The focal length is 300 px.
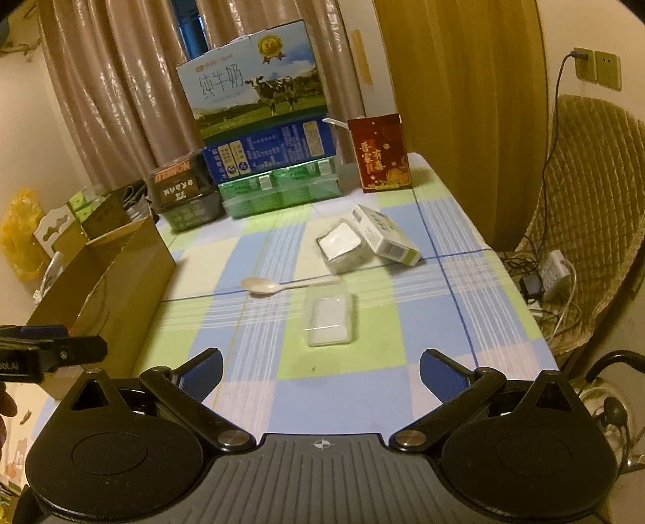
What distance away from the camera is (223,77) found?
1.540 ft

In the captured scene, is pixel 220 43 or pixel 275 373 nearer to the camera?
pixel 275 373

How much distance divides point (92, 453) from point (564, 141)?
0.940 metres

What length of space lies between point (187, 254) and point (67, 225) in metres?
1.295

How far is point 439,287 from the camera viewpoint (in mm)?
382

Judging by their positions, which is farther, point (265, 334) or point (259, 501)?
point (265, 334)

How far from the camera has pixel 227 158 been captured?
1.947 ft

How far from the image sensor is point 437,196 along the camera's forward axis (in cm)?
55.3

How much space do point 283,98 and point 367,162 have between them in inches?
8.34

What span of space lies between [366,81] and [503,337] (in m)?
1.081

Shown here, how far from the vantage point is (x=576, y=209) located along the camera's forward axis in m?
0.561

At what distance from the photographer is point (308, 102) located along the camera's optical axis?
0.505 metres

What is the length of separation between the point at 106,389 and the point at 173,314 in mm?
461

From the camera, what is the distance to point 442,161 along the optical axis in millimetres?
773

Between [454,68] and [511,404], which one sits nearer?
[511,404]

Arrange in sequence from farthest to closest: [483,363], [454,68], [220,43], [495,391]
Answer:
[220,43] → [454,68] → [483,363] → [495,391]

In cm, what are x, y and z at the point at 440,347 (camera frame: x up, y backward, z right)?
(-7.6, -31.2, 13.2)

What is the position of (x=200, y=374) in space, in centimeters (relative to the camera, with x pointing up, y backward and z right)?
(-3.6, -10.3, -4.6)

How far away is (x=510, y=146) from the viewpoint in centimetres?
71.8

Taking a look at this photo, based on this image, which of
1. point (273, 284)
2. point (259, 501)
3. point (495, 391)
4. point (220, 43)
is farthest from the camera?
point (220, 43)

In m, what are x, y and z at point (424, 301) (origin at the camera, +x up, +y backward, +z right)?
(-0.029, -0.371, 0.131)

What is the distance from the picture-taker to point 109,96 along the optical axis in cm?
120.4

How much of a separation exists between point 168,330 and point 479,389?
0.483 m
